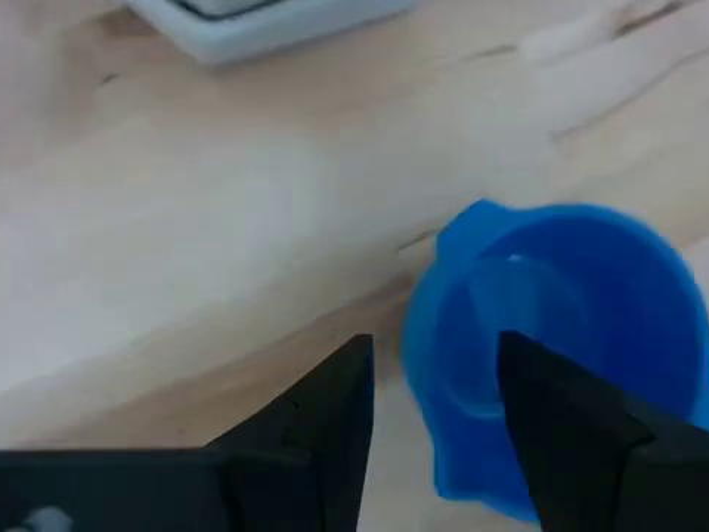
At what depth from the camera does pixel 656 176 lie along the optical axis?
0.528ft

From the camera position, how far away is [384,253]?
147 millimetres

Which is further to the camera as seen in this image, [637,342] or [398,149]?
[398,149]

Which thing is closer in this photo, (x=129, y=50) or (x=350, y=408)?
(x=350, y=408)

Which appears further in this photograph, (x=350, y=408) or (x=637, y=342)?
(x=637, y=342)

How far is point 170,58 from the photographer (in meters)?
0.140

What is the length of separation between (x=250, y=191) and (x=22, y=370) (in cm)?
7.7

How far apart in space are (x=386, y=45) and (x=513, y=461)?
0.127 m

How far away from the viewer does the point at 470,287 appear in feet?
0.460

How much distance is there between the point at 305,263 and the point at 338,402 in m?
0.077

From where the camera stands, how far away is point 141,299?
5.41 inches

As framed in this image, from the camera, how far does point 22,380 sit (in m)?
0.133

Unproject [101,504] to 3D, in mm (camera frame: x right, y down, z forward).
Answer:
(-19, 18, 38)

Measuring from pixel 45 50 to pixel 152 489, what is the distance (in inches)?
5.58

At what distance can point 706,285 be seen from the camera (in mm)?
163

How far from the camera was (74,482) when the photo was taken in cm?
3.7

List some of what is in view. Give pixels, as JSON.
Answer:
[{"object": "blue cup", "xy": [563, 355]}]

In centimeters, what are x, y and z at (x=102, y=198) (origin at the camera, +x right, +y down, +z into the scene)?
(-6.9, -1.8, 13.7)
